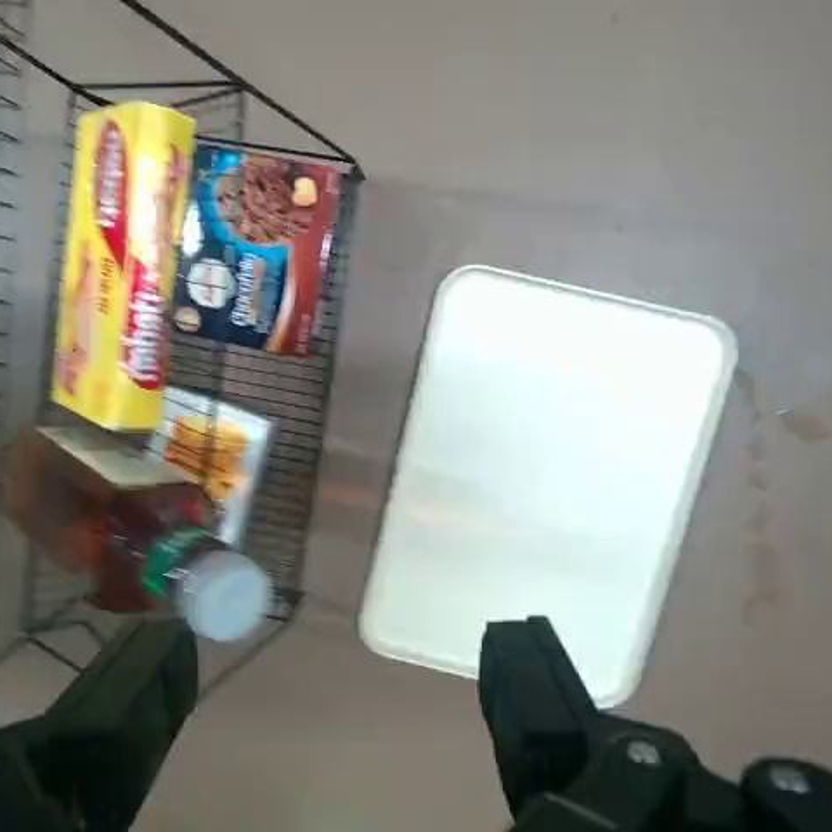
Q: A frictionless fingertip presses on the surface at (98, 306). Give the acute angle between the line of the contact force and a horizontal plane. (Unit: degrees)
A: 54
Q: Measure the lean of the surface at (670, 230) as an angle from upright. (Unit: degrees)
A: 90
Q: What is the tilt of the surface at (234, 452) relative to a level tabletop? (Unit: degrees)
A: 3
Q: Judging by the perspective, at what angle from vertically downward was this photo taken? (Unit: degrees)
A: 8
